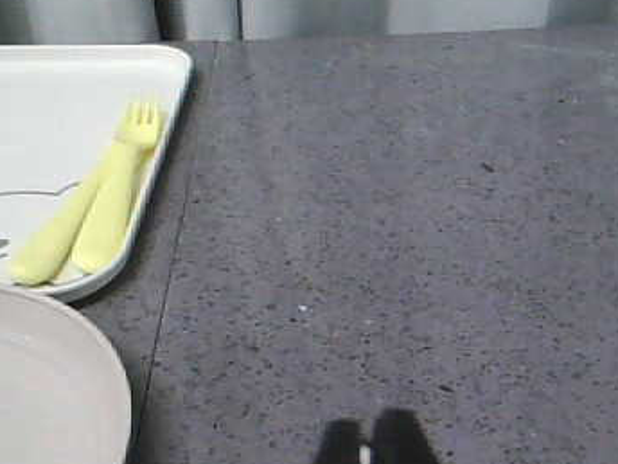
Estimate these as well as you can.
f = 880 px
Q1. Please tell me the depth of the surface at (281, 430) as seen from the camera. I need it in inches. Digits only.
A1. 13.8

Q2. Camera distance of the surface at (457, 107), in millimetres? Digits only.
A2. 560

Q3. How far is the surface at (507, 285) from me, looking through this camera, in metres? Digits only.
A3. 0.413

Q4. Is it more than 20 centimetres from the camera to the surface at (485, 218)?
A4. yes

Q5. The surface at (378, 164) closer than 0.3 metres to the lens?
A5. no

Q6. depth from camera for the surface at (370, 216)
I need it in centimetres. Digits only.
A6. 46.6

